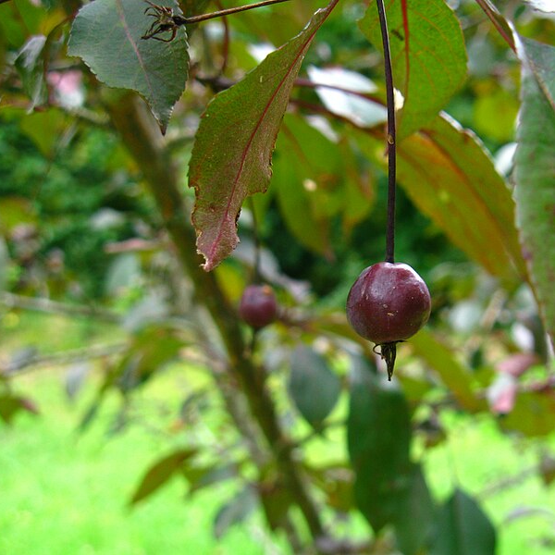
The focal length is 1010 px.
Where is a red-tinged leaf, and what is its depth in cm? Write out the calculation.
Location: (462, 195)
Endpoints: (420, 132), (518, 280)
Apparent size = √((518 - 420)² + (280 - 132)²) = 178 px
Actual size ≈ 4.7 cm
Depth = focal length × actual size / apparent size = 1010 × 4.7 / 178 = 26.7 cm
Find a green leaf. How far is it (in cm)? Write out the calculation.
Location: (377, 444)
Endpoints: (363, 359), (383, 525)
Apparent size = √((383 - 363)² + (525 - 359)²) = 167 px
Actual size ≈ 5.8 cm
Depth = focal length × actual size / apparent size = 1010 × 5.8 / 167 = 35.1 cm
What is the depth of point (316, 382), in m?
0.34
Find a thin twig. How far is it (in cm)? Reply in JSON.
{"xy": [56, 307], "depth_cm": 48.5}
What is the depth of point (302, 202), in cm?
33.8
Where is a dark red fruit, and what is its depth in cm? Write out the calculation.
Location: (388, 306)
Endpoints: (389, 378), (393, 264)
Apparent size = √((393 - 389)² + (378 - 264)²) = 114 px
Actual size ≈ 2.3 cm
Depth = focal length × actual size / apparent size = 1010 × 2.3 / 114 = 20.4 cm
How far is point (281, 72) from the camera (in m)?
0.20
